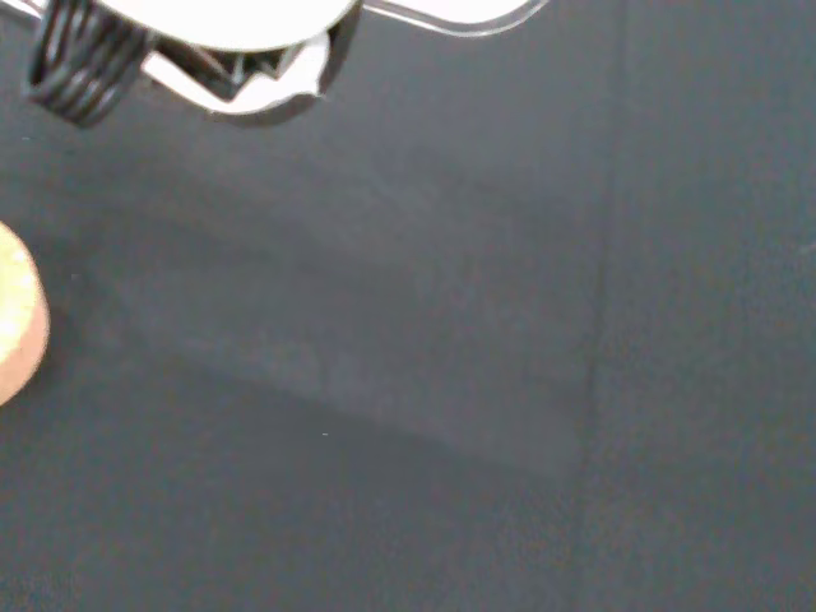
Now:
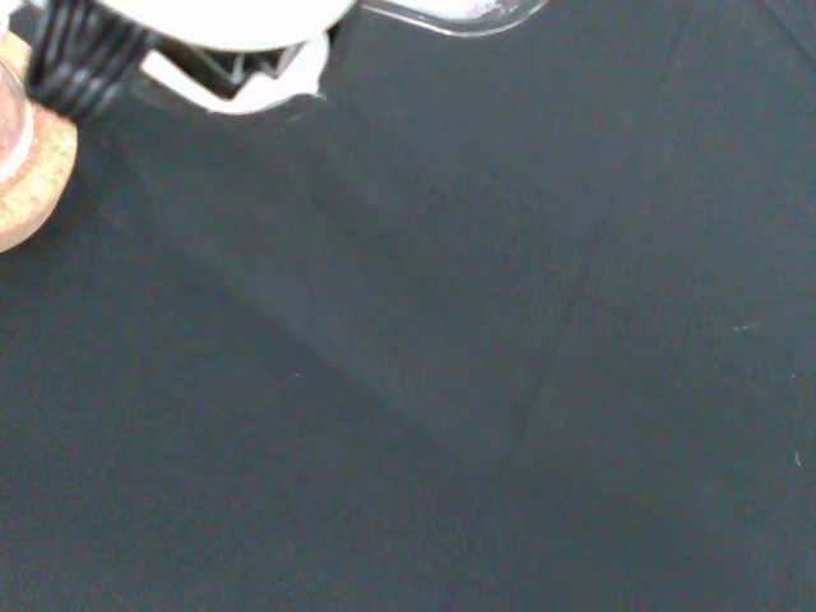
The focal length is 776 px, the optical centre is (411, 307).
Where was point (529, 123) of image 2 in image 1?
[495, 123]
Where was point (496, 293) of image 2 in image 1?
[514, 293]
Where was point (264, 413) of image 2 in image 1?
[301, 481]
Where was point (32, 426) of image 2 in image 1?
[68, 558]
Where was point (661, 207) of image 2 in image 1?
[668, 156]
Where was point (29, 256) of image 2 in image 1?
[29, 398]
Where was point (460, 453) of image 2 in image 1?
[528, 464]
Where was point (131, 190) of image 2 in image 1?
[111, 309]
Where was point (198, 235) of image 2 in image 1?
[187, 330]
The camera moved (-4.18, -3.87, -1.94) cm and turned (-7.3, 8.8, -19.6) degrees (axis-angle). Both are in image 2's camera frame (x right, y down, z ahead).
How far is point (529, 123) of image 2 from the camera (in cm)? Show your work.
Same point in image 1: (495, 123)
Lens distortion: small
Corrected for the turn = (495, 123) rotated by (7.3, -8.8, 19.6) degrees = (454, 39)
Parallax in y = 39 - 123 = -84 px
Pixels from centre = 39 - 307 = -268 px
Depth = (focal length × move down - pixels from centre × move ahead) / parallax = (776 × (-3.87) - (-268) × (-1.94)) / (-84) = (-3003.12 - 519.92) / (-84) = -3523.04 / (-84) = 41.9 cm
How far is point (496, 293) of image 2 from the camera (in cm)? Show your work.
Same point in image 1: (514, 293)
Lens distortion: small
Corrected for the turn = (514, 293) rotated by (7.3, -8.8, 19.6) degrees = (412, 211)
Parallax in x = 412 - 496 = -84 px
Pixels from centre = 412 - 411 = 1 px
Depth = (focal length × move right - pixels from centre × move ahead) / parallax = (776 × (-4.18) - 1 × (-1.94)) / (-84) = (-3243.68 - (-1.94)) / (-84) = -3241.74 / (-84) = 38.6 cm
